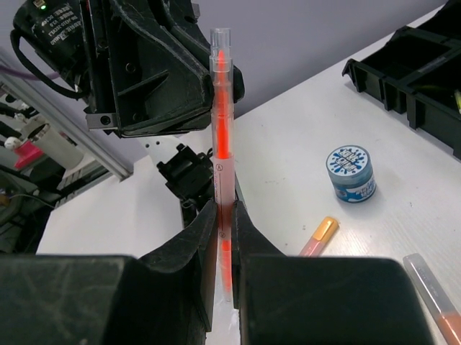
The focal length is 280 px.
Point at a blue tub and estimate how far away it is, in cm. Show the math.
Position in the image: (351, 175)
Endpoints: (344, 146), (358, 202)
Size in pixels = sqrt((358 - 344)^2 + (202 - 146)^2) = 58 px
True size: about 9.1 cm
Distance = focal length * true size / size in pixels = 280 * 9.1 / 58 = 43.9 cm
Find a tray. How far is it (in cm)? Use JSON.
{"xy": [425, 79], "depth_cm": 46.0}
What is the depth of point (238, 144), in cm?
68.9
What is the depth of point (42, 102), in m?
0.66
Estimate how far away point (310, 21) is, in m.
0.69
